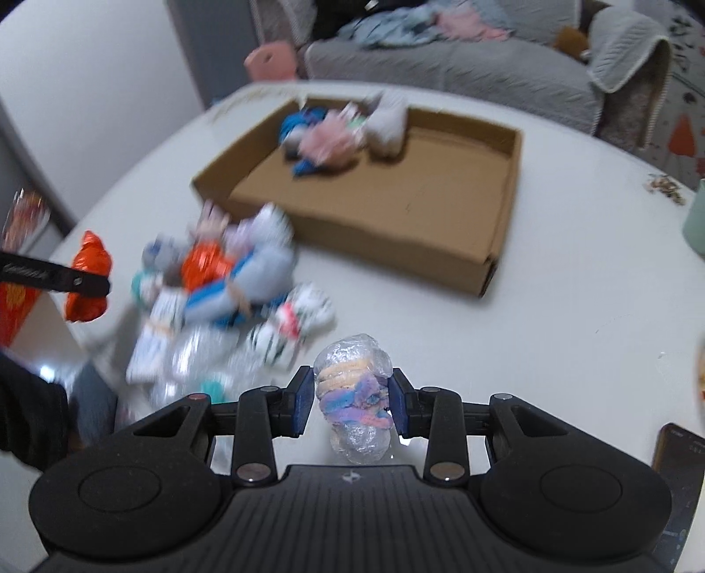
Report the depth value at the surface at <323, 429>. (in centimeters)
20.7 cm
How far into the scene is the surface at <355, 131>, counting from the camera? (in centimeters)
31.6 cm
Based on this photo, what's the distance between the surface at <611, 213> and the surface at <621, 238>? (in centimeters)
4.1 cm
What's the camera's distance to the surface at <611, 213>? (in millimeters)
284 mm
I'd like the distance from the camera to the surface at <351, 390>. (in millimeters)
121 mm
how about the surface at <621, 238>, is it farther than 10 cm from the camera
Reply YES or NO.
YES
